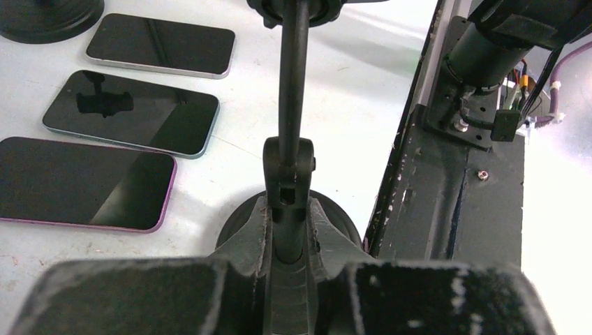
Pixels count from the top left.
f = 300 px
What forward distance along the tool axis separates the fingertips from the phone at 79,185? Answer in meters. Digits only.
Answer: 0.063
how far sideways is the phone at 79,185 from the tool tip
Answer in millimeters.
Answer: left: 176
